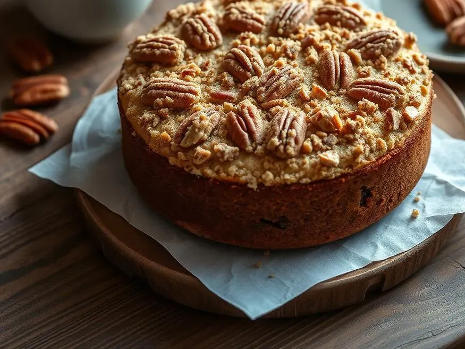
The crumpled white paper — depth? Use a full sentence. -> The crumpled white paper has a depth from the camera of 56.1cm.
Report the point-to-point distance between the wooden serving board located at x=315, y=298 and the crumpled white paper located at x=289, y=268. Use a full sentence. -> The real-world distance between the wooden serving board located at x=315, y=298 and the crumpled white paper located at x=289, y=268 is approximately 1.9cm.
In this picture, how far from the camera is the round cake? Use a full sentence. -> The estimated depth of the round cake from the camera is 55.6cm.
